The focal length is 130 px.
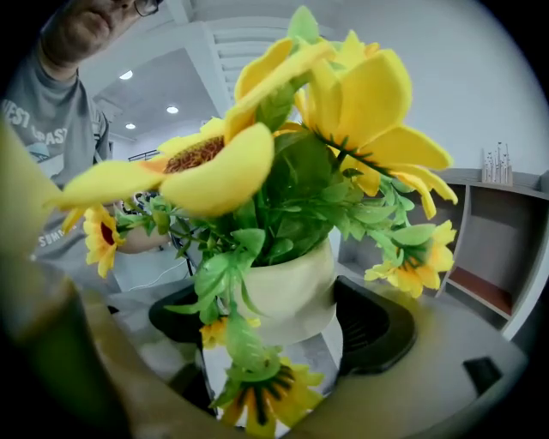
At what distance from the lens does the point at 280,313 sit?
83 mm

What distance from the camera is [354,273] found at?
1.968 ft
